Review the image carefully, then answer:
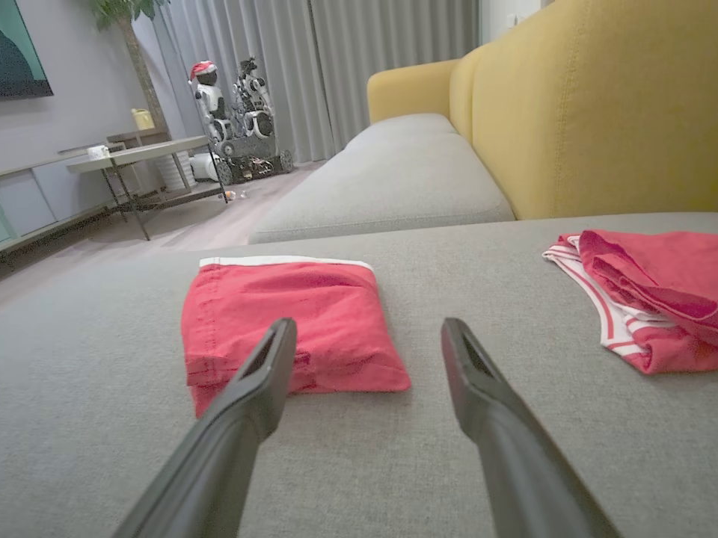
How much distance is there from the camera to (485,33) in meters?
2.934

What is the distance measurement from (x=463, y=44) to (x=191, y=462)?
13.010 ft

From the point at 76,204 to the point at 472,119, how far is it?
2364 mm

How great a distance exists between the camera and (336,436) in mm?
224

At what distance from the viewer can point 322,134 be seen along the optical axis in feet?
12.669

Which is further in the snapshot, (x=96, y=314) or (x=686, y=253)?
(x=96, y=314)

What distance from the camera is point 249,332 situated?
0.256 meters

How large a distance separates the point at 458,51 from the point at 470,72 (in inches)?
83.07

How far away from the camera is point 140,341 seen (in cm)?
35.0

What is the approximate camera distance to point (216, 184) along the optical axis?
3471mm

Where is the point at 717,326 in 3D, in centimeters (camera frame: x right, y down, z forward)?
(21.1, 3.3, 20.5)

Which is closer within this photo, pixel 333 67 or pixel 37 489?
pixel 37 489

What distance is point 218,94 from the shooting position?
11.807 ft

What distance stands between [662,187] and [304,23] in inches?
145.90

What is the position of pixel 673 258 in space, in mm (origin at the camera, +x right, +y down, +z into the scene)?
(244, -8, 278)

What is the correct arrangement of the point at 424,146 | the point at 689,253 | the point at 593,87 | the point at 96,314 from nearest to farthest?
1. the point at 689,253
2. the point at 96,314
3. the point at 593,87
4. the point at 424,146

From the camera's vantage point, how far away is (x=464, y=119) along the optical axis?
5.645ft

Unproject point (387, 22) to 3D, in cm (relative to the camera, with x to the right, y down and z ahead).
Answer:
(25.4, -215.8, 337.9)

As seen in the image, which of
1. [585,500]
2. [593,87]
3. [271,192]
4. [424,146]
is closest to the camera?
[585,500]

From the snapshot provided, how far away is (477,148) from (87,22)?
330.4cm

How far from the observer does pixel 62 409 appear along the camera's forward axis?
0.944 feet

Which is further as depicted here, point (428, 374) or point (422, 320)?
point (422, 320)

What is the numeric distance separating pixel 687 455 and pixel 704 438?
1.6 cm
